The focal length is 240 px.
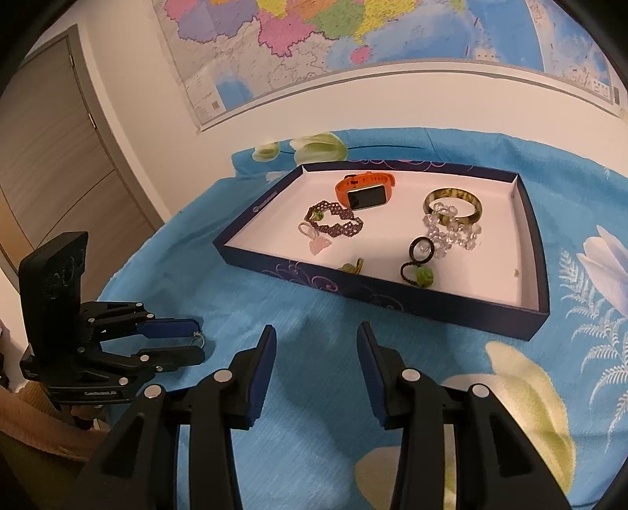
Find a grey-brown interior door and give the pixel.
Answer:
(51, 165)

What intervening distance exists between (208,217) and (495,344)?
41.9 cm

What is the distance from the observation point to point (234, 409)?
0.213ft

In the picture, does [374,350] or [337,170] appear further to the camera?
[337,170]

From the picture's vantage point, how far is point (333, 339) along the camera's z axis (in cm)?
15.9

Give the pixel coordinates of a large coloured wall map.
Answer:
(353, 35)

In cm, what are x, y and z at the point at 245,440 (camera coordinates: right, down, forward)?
(-4.5, 10.8, 12.2)

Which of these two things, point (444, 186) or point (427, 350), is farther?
point (444, 186)

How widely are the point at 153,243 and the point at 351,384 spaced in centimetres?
44.8

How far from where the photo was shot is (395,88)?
271mm

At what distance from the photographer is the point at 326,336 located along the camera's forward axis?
0.162 metres

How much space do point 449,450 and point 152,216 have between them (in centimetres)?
145.8

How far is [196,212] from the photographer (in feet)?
1.373

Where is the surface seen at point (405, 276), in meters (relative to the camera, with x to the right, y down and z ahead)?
(0.068, 0.004, 0.173)

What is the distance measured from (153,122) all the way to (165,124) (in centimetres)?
10.0

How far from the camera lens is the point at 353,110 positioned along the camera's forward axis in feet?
1.098

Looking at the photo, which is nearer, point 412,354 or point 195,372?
point 412,354

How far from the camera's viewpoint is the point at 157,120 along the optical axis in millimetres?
604

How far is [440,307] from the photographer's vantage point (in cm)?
13.1
